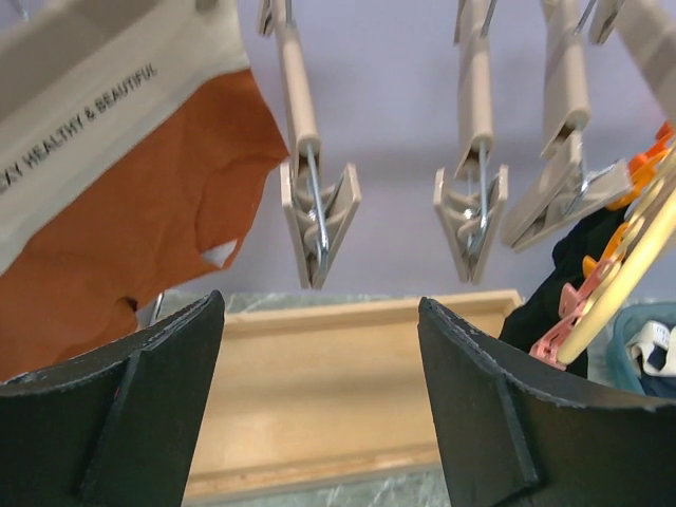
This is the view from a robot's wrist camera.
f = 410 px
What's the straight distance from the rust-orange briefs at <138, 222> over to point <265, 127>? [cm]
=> Straight line: 14.7 cm.
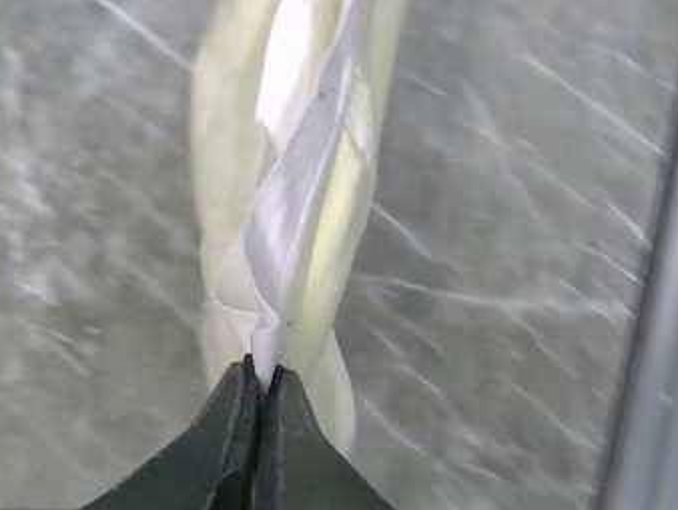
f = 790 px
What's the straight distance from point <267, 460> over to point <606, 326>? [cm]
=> Straight line: 33.2 cm.
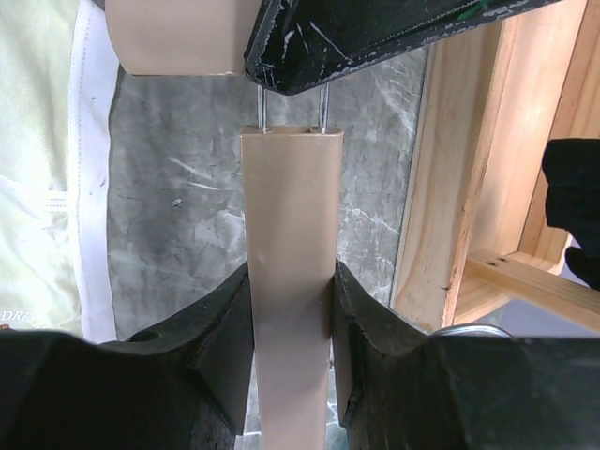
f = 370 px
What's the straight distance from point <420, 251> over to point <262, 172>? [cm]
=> Straight line: 21.7 cm.
